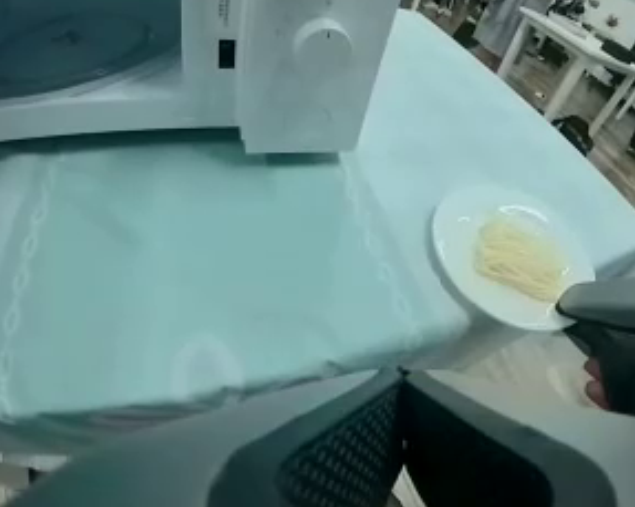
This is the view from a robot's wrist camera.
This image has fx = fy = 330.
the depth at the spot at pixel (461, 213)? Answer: 26.9 cm
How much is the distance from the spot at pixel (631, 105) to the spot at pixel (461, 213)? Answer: 458.1 cm
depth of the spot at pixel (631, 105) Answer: 259.8 cm
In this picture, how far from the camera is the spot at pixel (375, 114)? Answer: 36.5 cm
